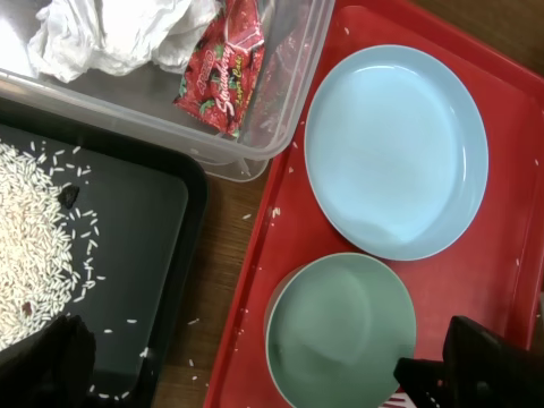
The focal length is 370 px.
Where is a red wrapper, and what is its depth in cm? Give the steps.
Position in the image: (224, 64)
Opposite edges: (194, 51), (257, 72)
Apparent size = sqrt((257 - 194)^2 + (72 - 51)^2) = 66 px
Physical size ≈ 5.0 cm
Distance from the camera = focal length * physical size / apparent size = 370 * 5.0 / 66 = 28.0 cm
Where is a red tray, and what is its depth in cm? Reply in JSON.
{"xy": [478, 279], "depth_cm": 35.7}
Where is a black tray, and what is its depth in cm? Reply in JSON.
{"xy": [146, 192], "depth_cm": 26.8}
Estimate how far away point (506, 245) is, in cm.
36.8
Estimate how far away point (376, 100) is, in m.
0.328
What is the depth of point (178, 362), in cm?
27.1
